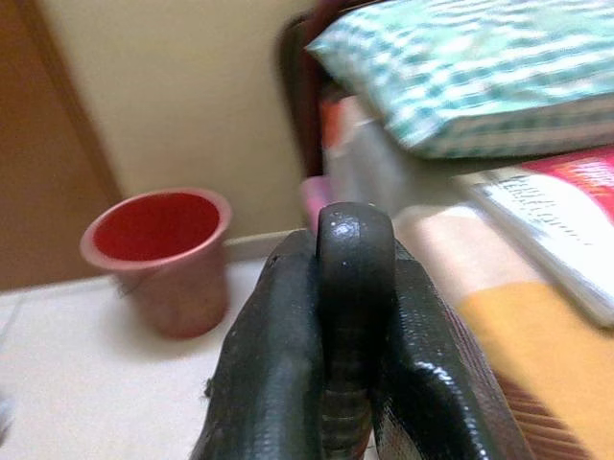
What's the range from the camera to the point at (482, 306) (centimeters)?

32.6

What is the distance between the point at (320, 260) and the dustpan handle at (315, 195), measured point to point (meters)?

0.760

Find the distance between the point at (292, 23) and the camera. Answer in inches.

31.1

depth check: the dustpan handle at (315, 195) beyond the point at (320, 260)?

Yes

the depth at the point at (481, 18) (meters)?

0.494

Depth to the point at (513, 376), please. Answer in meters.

0.285

